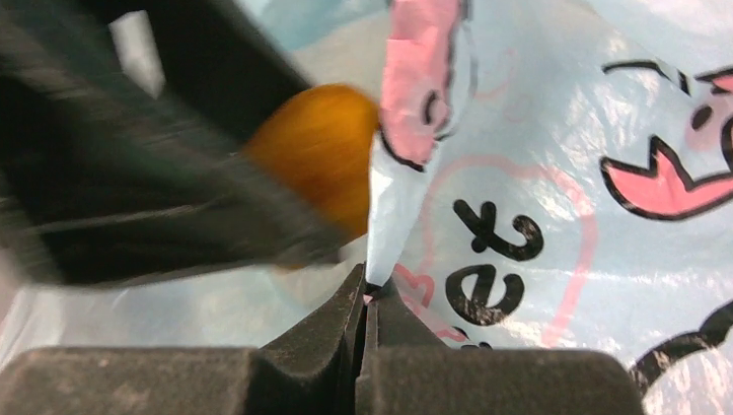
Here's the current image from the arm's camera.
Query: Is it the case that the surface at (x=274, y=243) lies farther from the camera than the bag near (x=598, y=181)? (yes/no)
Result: no
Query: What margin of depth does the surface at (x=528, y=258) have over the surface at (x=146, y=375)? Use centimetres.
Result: roughly 18.9 cm
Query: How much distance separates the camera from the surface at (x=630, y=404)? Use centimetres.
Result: roughly 3.0 cm
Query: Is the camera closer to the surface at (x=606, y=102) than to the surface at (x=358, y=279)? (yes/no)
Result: no
